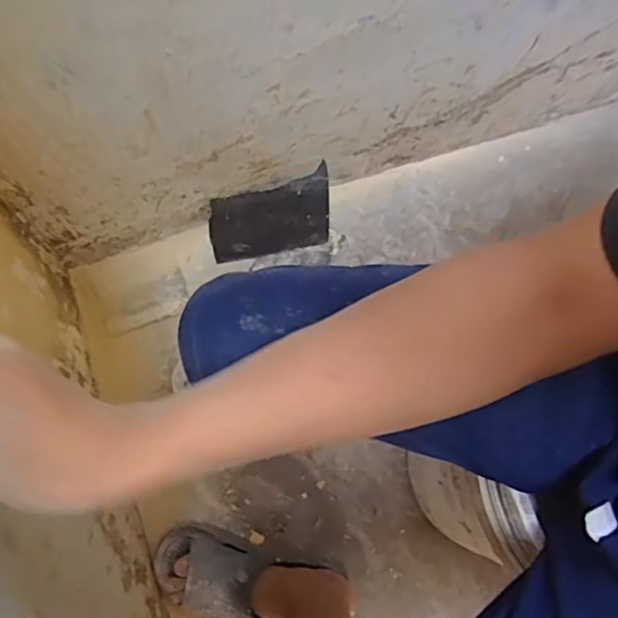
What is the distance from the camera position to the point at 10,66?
17.98 inches

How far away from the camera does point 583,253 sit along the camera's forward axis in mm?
303

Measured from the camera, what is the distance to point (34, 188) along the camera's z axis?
0.621 metres

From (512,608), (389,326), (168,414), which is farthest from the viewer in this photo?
(512,608)

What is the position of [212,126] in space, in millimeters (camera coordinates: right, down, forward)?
(-115, -210, 650)

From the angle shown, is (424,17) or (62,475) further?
(424,17)

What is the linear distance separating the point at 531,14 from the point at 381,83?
18.5 cm

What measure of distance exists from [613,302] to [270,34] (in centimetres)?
40.8

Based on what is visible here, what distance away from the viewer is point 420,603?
82.5 cm

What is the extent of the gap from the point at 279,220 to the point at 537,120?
51.0 centimetres

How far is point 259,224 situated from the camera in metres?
0.874

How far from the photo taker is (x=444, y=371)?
1.012 ft

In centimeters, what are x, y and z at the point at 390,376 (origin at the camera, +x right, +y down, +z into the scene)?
(4.2, 3.7, 30.4)

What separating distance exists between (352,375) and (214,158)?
19.88 inches

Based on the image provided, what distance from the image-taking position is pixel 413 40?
2.172ft

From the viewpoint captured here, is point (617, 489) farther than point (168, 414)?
Yes

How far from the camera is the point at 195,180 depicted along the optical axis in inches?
29.80

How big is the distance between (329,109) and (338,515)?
57.5 centimetres

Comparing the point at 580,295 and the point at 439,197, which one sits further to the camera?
the point at 439,197

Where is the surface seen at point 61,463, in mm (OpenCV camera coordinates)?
(-122, 76, 260)

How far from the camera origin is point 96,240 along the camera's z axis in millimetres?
803

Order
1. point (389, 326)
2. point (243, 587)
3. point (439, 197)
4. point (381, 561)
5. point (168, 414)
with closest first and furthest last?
point (168, 414) → point (389, 326) → point (243, 587) → point (381, 561) → point (439, 197)

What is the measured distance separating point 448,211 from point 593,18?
326 mm
